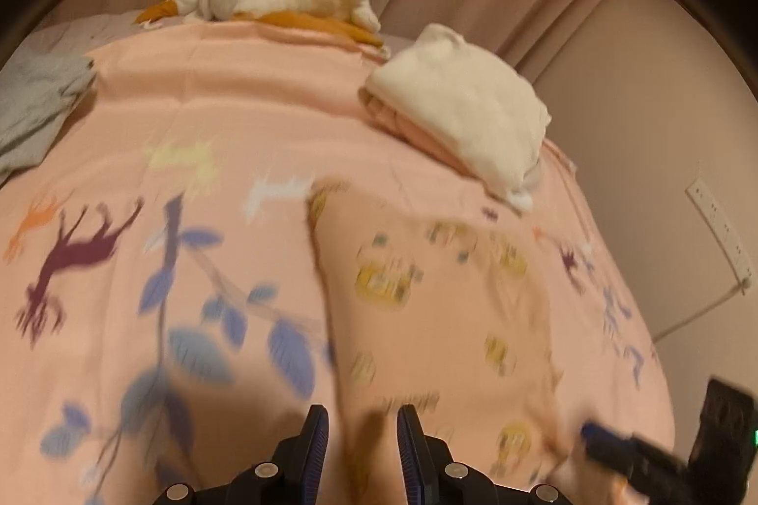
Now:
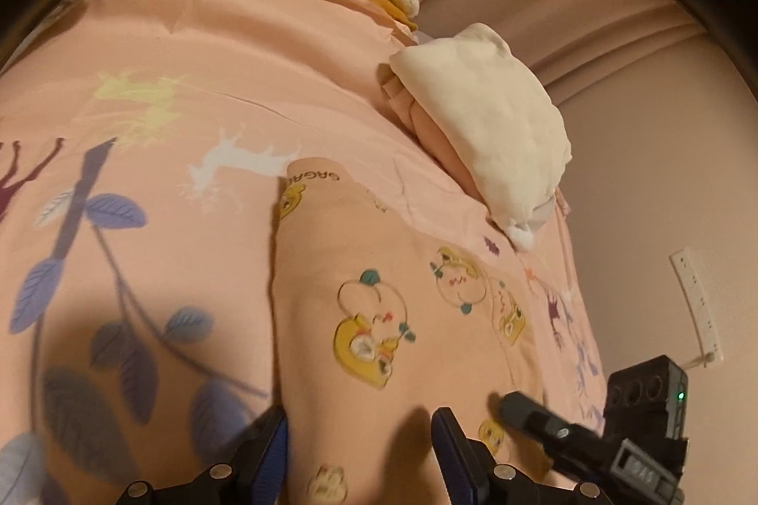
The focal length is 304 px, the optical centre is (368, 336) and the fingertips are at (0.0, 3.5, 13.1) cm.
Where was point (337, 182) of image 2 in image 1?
[346, 192]
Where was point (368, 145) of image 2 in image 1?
[366, 159]
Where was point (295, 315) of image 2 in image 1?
[337, 283]
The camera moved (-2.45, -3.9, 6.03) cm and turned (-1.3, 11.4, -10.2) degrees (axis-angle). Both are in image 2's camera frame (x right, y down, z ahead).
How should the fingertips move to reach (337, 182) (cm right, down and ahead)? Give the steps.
Match in image 1: (346, 192)
Lens distortion: too large to triangulate
Depth ≈ 13.7 cm
Right of the camera ≈ -1.5 cm
Down from the camera ≈ -7.7 cm
Offset = (right, down, depth) − fingertips = (-1.5, -7.7, 13.7) − (0.0, 3.5, 13.1) = (-1.5, -11.2, 0.6) cm
Between the fingers? no
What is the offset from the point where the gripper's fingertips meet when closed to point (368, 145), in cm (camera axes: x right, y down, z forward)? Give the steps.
Match in image 1: (366, 159)
Lens distortion: too large to triangulate
Depth ≈ 21.8 cm
Right of the camera ≈ 0.0 cm
Down from the camera ≈ -16.0 cm
Offset = (right, down, depth) − fingertips = (0.0, -16.0, 21.8) − (0.0, 3.5, 13.1) = (0.0, -19.5, 8.7) cm
Between the fingers? no
